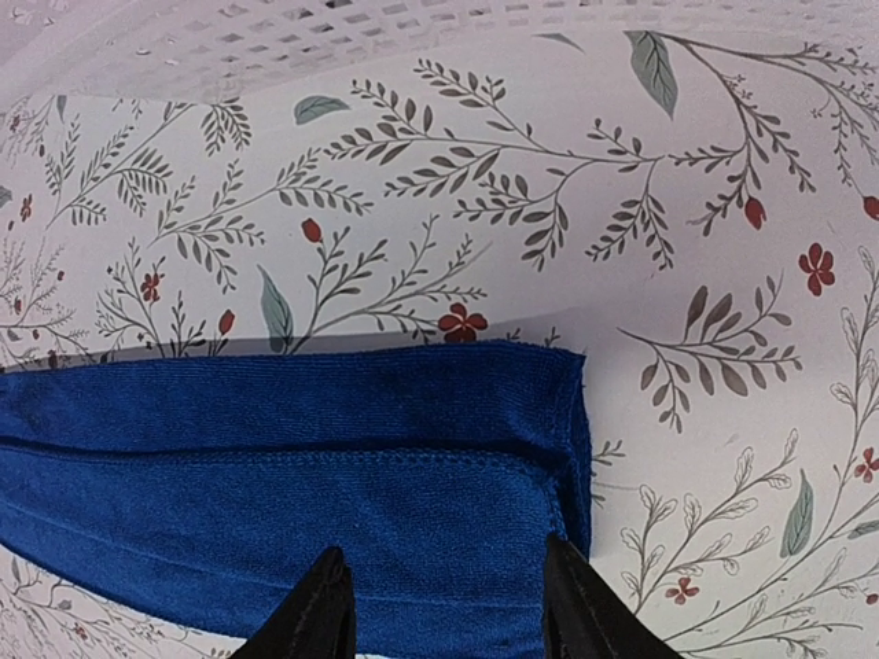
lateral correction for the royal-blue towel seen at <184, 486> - Left.
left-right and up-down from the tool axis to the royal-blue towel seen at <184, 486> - Left 109 millimetres, then down 46 millimetres.
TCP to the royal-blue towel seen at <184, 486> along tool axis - 62 millimetres.
